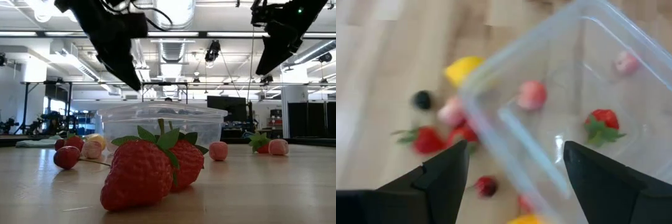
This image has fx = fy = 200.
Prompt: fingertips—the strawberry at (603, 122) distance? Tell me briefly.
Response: About 133 millimeters from the strawberry at (603, 122).

